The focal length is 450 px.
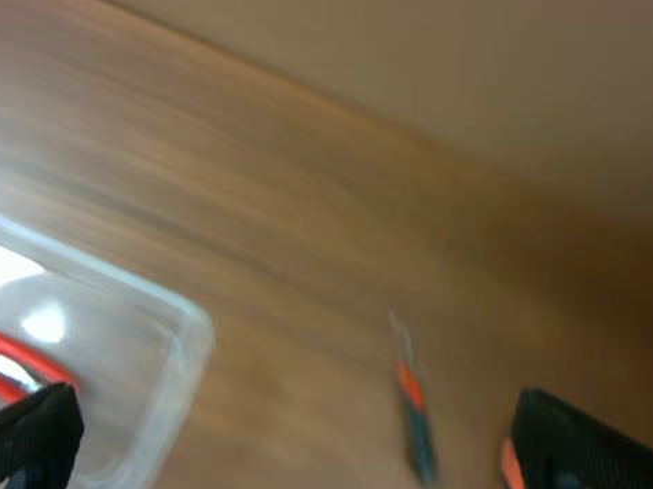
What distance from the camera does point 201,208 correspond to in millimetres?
456

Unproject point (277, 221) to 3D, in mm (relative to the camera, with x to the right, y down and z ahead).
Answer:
(-53, -24, 472)

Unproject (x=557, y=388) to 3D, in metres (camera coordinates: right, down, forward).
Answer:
(0.245, 0.153, 0.492)

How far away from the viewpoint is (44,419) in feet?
0.26

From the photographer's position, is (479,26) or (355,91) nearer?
(479,26)

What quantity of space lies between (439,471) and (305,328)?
0.609ft

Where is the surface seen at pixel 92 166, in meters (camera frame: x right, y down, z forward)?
(-0.240, -0.080, 0.441)

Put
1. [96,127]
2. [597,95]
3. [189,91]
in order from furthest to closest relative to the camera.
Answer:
[189,91]
[96,127]
[597,95]

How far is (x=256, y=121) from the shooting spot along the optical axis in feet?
1.65

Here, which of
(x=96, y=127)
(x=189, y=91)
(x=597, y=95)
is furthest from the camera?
(x=189, y=91)

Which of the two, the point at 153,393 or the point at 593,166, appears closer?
the point at 153,393

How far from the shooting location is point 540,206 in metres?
0.56

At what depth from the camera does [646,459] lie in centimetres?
6.7

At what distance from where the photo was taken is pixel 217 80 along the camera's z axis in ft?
1.67

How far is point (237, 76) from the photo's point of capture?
516 mm

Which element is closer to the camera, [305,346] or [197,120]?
[305,346]

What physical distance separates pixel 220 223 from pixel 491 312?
12.14 inches

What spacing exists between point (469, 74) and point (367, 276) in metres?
0.23

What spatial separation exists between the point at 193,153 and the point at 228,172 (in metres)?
0.04

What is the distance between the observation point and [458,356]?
475mm

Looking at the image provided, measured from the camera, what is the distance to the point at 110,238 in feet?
1.39

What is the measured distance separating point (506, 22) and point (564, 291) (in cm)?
30.9

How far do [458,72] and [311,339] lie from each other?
0.989 feet
